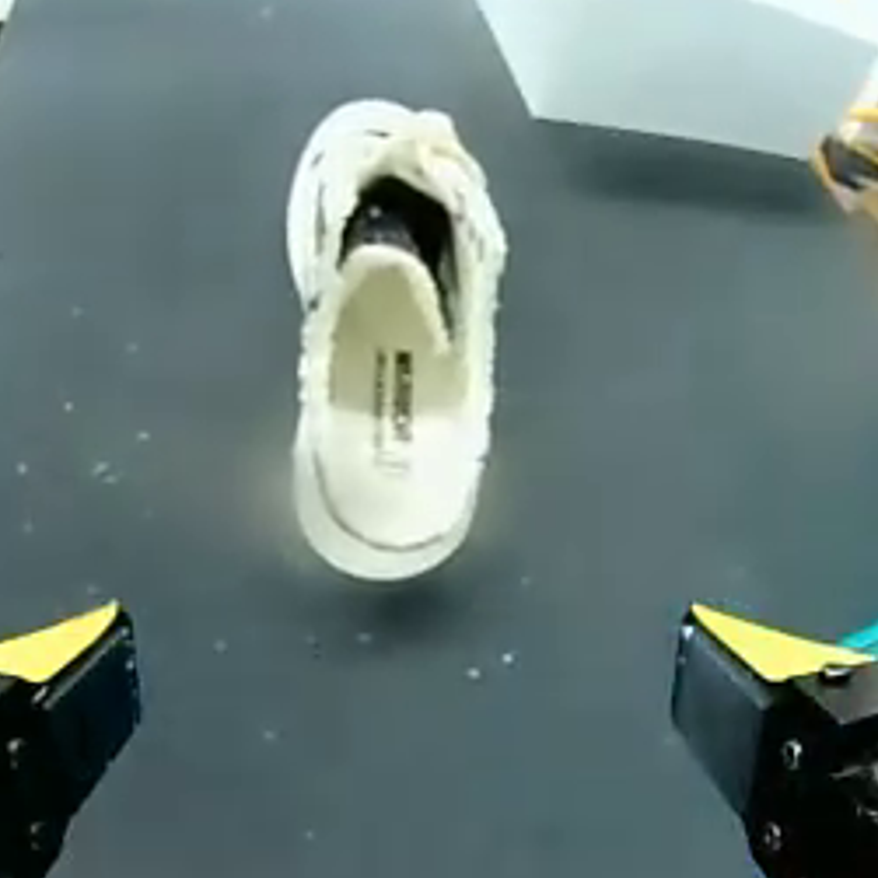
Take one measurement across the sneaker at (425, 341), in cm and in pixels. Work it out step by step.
Real span ≈ 7.9 cm
Edge pixels: (302, 341), (494, 341)
Span in the image = 494 − 302 = 192 px
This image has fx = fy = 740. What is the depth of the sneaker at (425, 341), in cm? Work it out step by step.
Distance from the camera = focal length × real span / span in the image = 740 × 7.9 / 192 = 30.4 cm
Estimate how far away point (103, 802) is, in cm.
22.8
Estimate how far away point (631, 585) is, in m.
0.330
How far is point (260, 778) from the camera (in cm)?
24.9
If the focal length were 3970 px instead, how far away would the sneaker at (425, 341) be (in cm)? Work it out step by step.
Distance from the camera = focal length × real span / span in the image = 3970 × 7.9 / 192 = 163.3 cm
